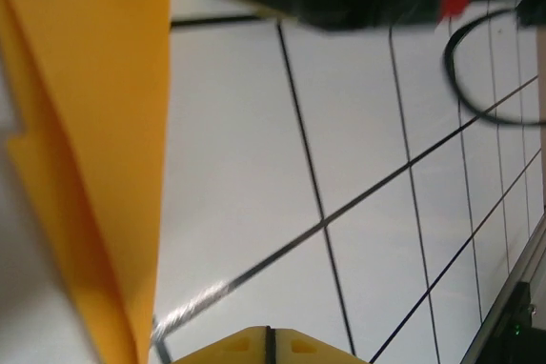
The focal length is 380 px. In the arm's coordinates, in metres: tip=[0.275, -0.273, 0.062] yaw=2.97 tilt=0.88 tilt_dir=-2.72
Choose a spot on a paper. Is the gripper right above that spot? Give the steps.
Paper: at (95, 169)
Spot straight below the gripper: (161, 304)
Error right in the picture ≈ -0.023 m
Error up in the picture ≈ 0.046 m
Picture right, in the arm's axes = (cos(yaw), sin(yaw)) = (cos(2.97), sin(2.97)) = (-0.985, 0.171)
Picture up, in the arm's axes = (-sin(yaw), cos(yaw)) = (-0.171, -0.985)
Move = error right · picture right + error up · picture up = -0.023 · (-0.985, 0.171) + 0.046 · (-0.171, -0.985) = (0.015, -0.049) m
Goal = tip + move = (0.275, -0.273) + (0.015, -0.049) = (0.290, -0.322) m
Distance to move = √(0.015² + (-0.049)²) = 0.051 m
Lined up (within 0.02 m)? 0.051 ≥ 0.02, so no
